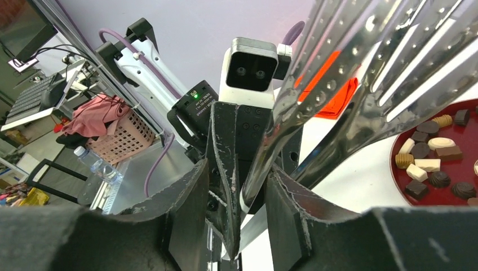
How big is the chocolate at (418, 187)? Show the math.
Real size ≈ 2.9 cm
Endpoints: (410, 196), (423, 183)
Apparent size = √((423 - 410)² + (196 - 183)²) = 18 px
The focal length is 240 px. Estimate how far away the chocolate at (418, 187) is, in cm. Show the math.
Depth = focal length · real size / apparent size = 240 · 2.9 / 18 = 38.7 cm
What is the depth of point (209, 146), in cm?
20.8
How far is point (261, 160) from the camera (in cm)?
12.5
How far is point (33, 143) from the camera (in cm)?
440.6
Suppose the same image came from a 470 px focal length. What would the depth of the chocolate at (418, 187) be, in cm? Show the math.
Depth = focal length · real size / apparent size = 470 · 2.9 / 18 = 75.7 cm
